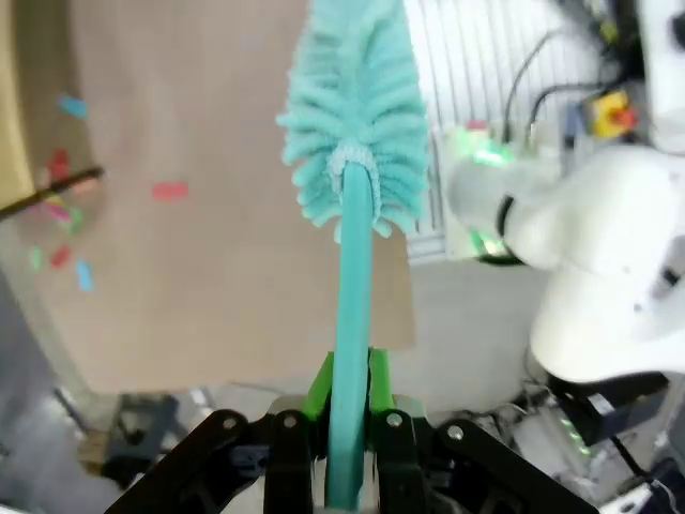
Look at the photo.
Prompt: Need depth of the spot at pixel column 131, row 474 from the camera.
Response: 132.0cm

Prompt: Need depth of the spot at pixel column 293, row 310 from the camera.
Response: 55.7cm

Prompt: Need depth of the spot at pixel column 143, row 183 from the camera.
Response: 46.6cm

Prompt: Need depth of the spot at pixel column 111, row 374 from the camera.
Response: 57.9cm

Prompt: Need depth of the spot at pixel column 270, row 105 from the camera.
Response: 44.7cm

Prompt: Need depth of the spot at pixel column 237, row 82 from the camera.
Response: 43.2cm

